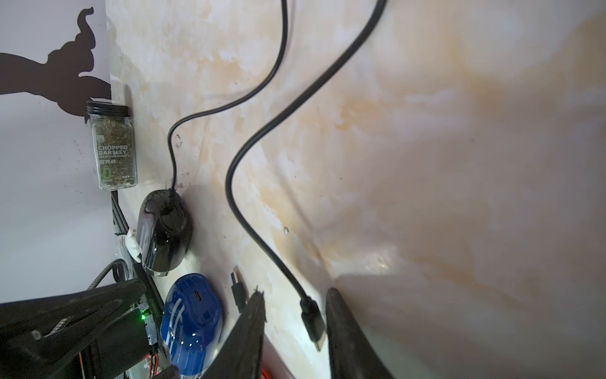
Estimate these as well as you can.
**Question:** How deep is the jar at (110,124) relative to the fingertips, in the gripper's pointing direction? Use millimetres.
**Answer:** 213 millimetres

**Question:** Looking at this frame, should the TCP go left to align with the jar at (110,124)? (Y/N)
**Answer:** Y

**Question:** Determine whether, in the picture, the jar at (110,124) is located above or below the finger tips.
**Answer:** above

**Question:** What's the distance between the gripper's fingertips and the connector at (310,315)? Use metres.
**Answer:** 0.011 metres

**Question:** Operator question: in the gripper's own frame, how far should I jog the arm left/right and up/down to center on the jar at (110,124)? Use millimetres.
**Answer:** 241 millimetres left; 28 millimetres up

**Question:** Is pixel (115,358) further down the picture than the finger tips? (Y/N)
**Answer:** Y

